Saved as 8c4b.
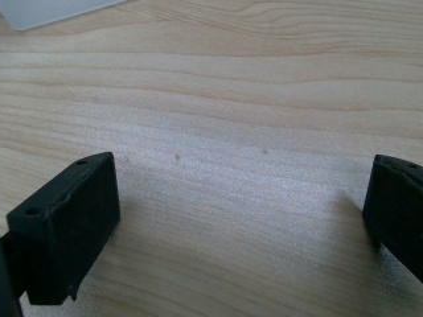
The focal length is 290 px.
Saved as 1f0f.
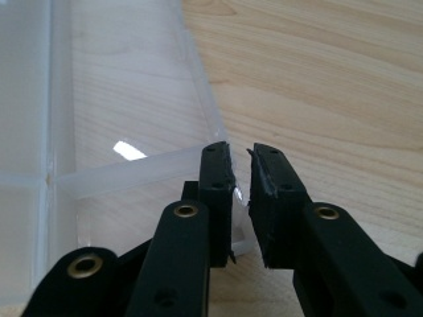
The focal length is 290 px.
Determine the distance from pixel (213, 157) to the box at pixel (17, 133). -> 11.2 cm
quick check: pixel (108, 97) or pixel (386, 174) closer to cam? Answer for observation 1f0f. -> pixel (386, 174)
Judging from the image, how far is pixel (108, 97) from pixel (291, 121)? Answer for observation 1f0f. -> 10.0 cm
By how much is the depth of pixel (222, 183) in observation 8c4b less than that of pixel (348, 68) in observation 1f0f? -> 6.6 cm
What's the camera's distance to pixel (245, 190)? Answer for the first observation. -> 10.4 cm
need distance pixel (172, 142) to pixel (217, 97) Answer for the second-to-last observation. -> 2.8 cm
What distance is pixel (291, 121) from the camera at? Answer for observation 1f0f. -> 15.0 cm
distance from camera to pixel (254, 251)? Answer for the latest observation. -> 10.6 cm
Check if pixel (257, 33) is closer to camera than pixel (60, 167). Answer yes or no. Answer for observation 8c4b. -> no
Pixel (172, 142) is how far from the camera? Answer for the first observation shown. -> 11.3 cm
